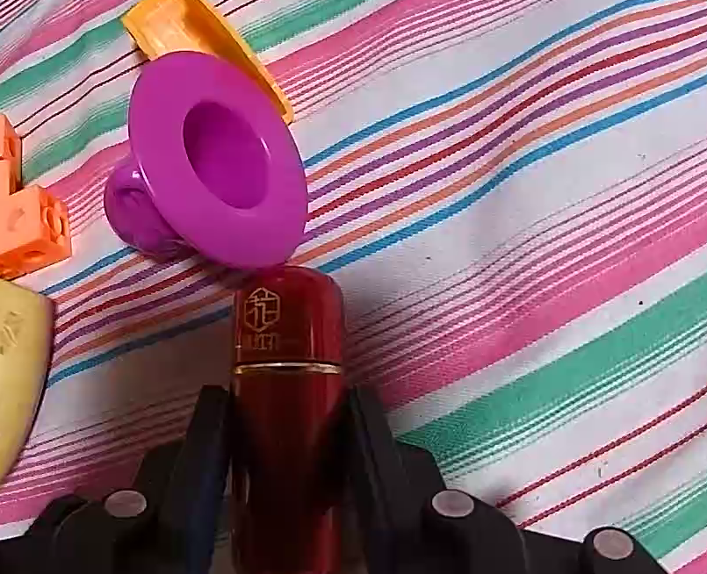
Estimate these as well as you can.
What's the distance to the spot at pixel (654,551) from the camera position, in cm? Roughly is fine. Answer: 10 centimeters
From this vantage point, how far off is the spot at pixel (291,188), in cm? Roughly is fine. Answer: 13 centimeters
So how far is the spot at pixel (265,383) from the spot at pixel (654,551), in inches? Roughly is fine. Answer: 4 inches
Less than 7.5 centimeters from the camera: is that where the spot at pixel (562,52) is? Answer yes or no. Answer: no
